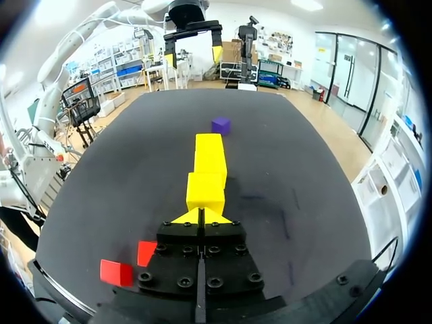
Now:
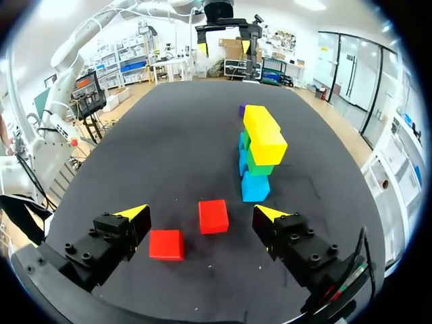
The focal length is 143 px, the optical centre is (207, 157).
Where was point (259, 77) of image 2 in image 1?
[255, 79]
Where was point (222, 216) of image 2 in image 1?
hidden
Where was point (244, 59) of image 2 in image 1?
[239, 62]
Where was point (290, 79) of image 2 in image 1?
[287, 81]
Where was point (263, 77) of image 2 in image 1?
[259, 80]
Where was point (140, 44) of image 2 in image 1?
[135, 48]
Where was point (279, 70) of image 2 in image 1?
[275, 72]
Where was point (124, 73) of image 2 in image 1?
[120, 77]
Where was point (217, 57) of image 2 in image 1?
[213, 60]
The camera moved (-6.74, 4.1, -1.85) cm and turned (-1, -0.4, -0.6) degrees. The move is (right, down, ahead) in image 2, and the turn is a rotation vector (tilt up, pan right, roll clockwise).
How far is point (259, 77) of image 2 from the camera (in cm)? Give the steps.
In image 1: (255, 79)
Lens distortion: too large to triangulate
Depth ≈ 311.0 cm
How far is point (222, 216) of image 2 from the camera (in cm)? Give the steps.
In image 1: hidden, so can't triangulate
Depth ≈ 13.8 cm
